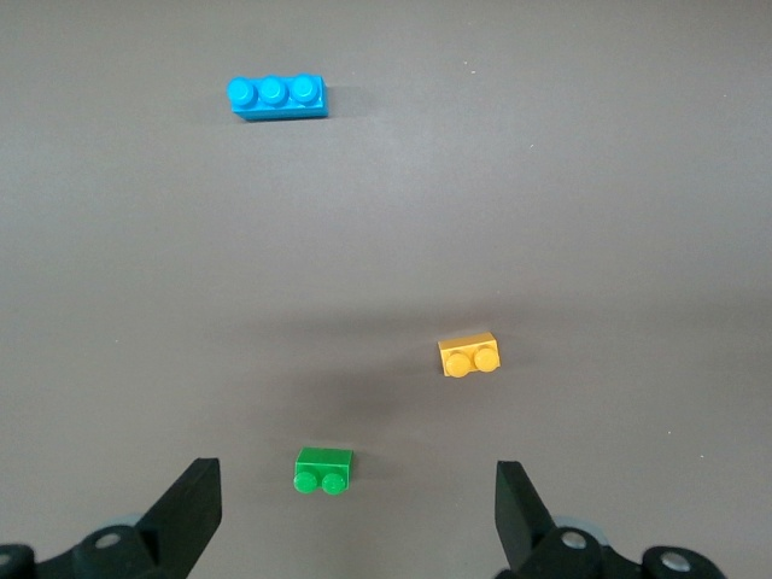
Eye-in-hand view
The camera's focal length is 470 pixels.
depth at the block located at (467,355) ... 51.0 cm
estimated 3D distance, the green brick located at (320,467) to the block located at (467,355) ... 21.5 cm
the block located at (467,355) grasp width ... 3.9 cm
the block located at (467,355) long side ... 5.9 cm
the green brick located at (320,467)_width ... 6.1 cm
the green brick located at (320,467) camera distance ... 54.1 cm
